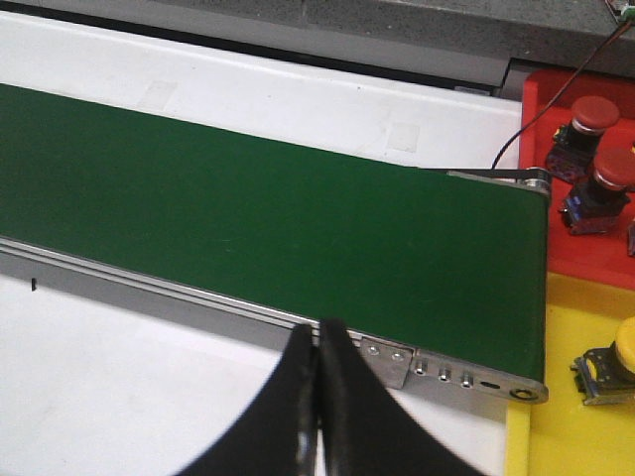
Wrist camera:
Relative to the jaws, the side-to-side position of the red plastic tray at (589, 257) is 23 cm right.
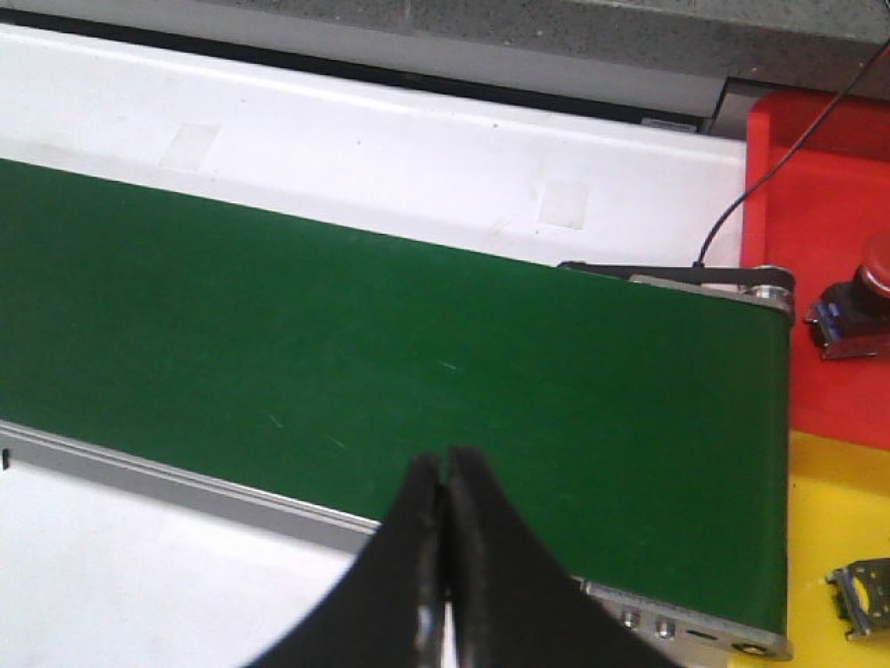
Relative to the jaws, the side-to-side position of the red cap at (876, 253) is 21 cm right.
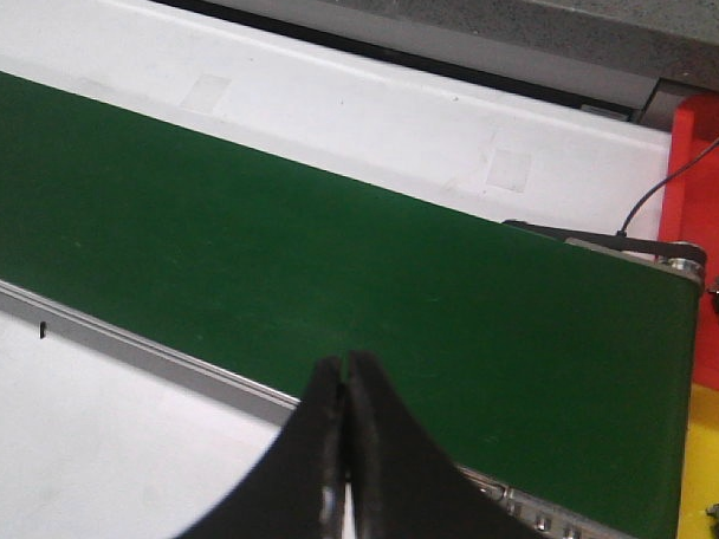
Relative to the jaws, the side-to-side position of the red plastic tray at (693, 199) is 26 cm right.
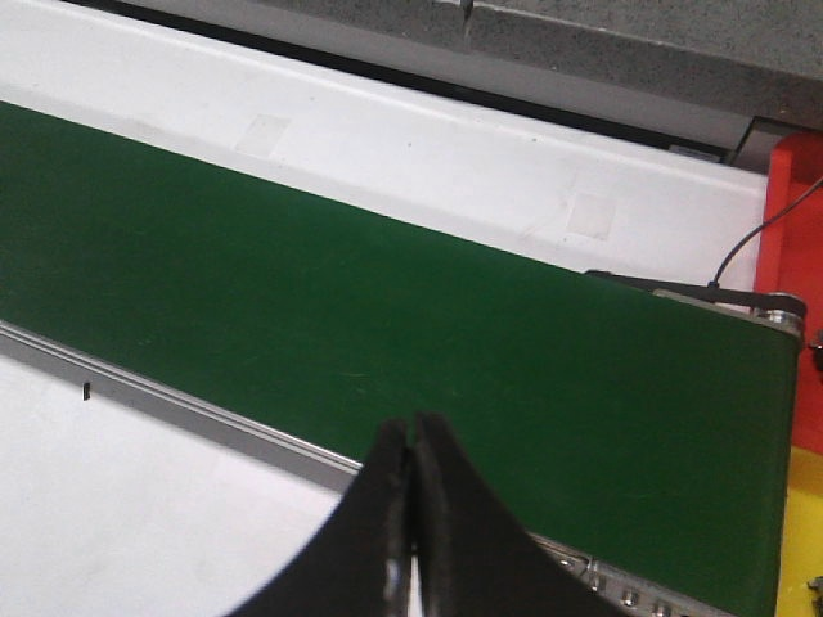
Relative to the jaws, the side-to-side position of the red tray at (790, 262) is 26 cm right.
